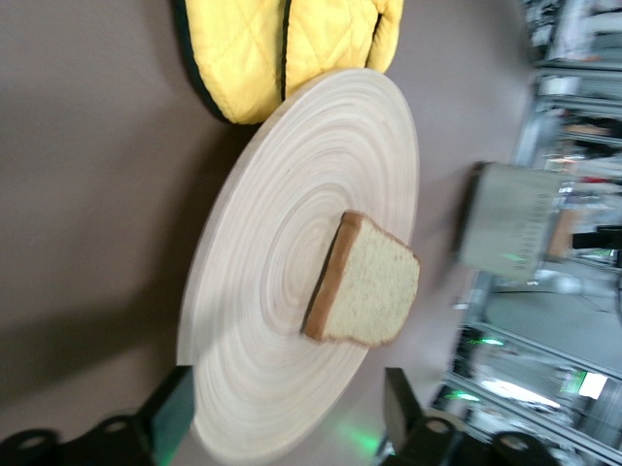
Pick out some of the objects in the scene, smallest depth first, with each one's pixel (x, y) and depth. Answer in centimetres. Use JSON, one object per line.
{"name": "yellow oven mitt", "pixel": [245, 57], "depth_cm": 18.2}
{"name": "round wooden board", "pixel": [346, 140], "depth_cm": 27.2}
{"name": "bread slice", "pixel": [365, 292], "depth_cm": 35.1}

